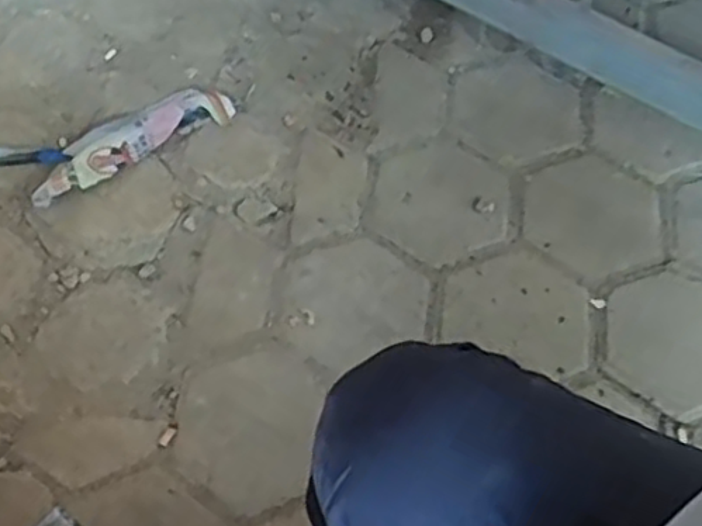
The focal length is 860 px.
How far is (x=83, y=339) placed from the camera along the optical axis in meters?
1.059

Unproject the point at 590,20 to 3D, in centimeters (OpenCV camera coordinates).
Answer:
(30.3, -30.8, 111.3)

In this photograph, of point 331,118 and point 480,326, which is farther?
point 331,118

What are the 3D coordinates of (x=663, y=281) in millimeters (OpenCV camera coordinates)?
(393, 24, 1109)

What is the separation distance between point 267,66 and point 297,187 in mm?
223

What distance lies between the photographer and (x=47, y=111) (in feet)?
4.061

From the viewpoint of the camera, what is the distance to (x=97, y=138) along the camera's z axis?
3.902 feet

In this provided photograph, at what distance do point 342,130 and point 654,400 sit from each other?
55.4 cm

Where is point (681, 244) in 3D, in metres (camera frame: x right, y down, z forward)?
(0.422, -0.024, 1.128)

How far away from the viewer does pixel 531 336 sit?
42.80 inches

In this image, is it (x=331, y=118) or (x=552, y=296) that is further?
(x=331, y=118)

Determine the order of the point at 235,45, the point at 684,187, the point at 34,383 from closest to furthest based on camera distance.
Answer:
1. the point at 34,383
2. the point at 684,187
3. the point at 235,45

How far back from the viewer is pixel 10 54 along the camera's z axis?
1.307m

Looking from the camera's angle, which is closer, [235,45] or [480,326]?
[480,326]

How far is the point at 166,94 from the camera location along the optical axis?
1.269 meters

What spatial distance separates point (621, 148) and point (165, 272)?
63.6 cm

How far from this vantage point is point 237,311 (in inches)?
42.97

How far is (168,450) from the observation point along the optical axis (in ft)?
3.269

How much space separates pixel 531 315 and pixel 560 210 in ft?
0.528

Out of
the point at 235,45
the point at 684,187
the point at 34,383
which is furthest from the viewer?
the point at 235,45

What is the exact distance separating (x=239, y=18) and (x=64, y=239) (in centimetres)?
45.6

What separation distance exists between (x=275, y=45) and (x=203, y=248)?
36.0 cm

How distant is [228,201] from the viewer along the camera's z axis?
1.180 m
